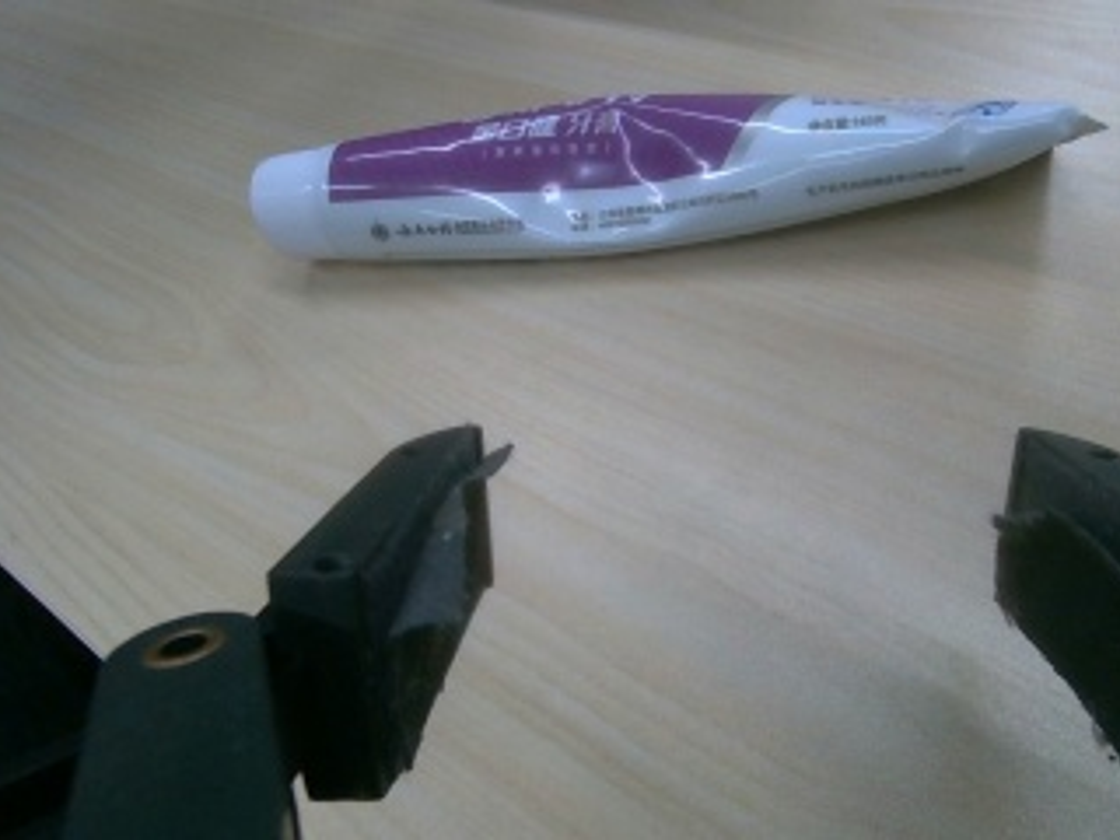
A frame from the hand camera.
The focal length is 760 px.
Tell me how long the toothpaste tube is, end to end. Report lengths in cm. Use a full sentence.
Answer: The longest side of the toothpaste tube is approximately 19.6 cm.
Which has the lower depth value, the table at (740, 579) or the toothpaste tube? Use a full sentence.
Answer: Looking at the table and the toothpaste tube, what sits nearer the lens is the table.
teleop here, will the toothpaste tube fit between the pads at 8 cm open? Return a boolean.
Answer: true
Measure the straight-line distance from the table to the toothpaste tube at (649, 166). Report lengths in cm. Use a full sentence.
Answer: The vector from the table to the toothpaste tube has a length of 9.7 cm.
